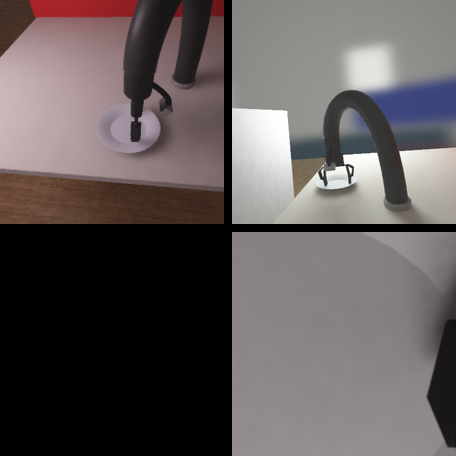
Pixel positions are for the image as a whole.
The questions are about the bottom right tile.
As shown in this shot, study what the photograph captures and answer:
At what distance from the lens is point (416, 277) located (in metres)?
0.108

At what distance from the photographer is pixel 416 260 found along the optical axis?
0.346 feet

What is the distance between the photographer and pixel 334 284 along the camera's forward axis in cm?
10.8

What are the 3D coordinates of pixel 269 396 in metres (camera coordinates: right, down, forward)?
(-0.021, 0.015, 0.126)

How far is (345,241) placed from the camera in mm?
102

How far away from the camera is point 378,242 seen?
102mm

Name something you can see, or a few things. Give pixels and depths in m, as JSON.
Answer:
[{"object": "plate", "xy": [263, 315], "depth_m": 0.111}]

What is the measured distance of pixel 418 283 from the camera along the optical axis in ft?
0.359

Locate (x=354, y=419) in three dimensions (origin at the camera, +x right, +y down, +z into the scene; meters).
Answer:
(0.003, 0.022, 0.133)

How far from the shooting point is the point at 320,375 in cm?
12.3

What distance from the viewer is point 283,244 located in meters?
0.101
